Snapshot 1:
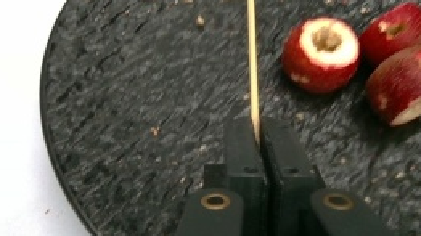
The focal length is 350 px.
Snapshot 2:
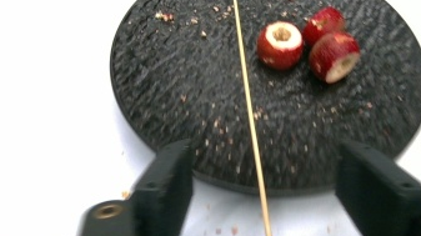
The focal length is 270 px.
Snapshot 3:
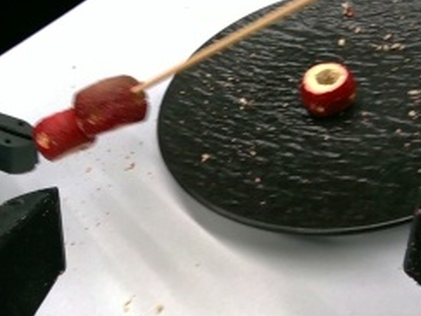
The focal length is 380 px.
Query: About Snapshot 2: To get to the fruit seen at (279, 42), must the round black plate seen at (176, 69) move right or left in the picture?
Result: Right.
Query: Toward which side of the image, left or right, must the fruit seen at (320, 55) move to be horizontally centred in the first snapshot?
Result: Left.
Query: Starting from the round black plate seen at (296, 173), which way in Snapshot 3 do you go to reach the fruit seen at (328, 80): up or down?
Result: Up.
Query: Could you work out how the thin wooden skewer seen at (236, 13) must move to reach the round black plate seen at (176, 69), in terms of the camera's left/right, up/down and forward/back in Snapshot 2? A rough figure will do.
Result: 4 cm left, 5 cm down, 3 cm back.
